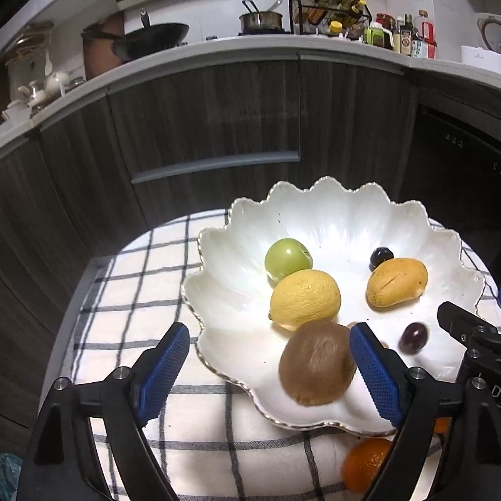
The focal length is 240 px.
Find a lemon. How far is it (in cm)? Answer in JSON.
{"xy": [305, 299], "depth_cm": 18.1}
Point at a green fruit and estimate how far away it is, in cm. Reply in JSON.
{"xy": [288, 258], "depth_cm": 22.3}
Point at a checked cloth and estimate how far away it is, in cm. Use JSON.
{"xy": [133, 289], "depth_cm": 26.7}
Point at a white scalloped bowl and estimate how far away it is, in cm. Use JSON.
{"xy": [349, 224], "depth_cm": 29.5}
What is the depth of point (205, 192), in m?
0.775
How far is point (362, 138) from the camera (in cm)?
67.4
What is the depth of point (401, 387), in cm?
6.1
